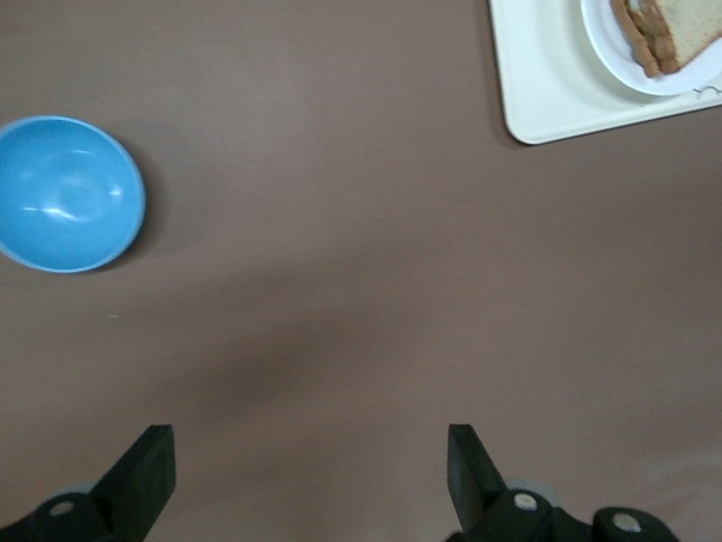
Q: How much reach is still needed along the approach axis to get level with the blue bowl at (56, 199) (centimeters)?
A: 27.8cm.
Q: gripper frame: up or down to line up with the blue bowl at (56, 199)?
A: Up.
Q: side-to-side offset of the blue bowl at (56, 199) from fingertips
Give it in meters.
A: 0.258m to the left.
